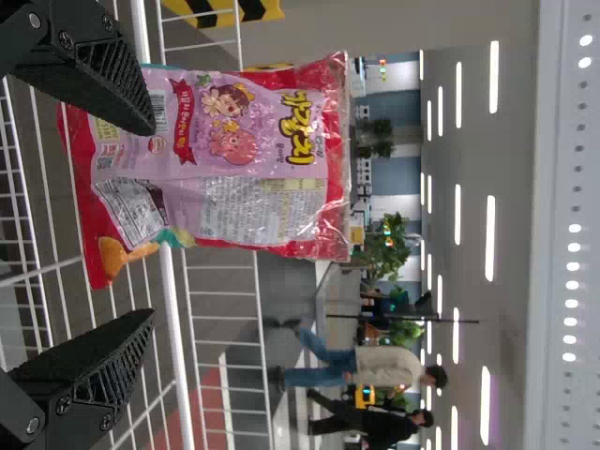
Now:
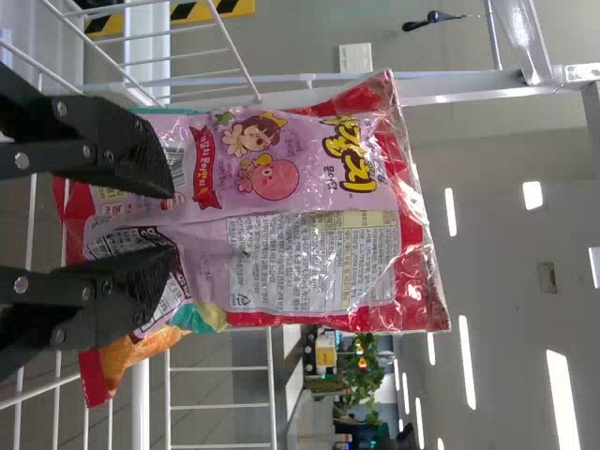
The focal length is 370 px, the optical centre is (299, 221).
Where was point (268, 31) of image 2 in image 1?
out of view
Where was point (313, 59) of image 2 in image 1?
out of view
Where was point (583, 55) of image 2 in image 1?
out of view
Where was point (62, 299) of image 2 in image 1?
on the gripper
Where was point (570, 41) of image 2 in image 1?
out of view
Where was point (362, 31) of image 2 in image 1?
out of view
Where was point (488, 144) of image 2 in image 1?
out of view
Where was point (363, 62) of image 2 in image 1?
out of view
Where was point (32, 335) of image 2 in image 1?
on the gripper
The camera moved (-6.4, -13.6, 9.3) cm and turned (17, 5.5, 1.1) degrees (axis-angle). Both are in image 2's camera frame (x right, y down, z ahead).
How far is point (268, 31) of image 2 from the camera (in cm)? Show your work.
Same point in image 1: out of view, so can't triangulate
Depth by eye ≈ 141.7 cm
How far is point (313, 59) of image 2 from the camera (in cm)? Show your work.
Same point in image 1: out of view, so can't triangulate
Depth by eye ≈ 137.4 cm
